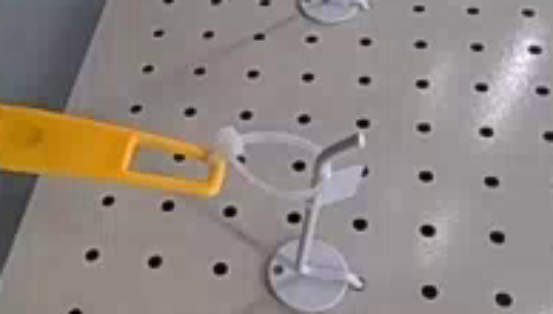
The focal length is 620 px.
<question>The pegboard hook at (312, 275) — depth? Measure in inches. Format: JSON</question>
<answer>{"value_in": 10}</answer>
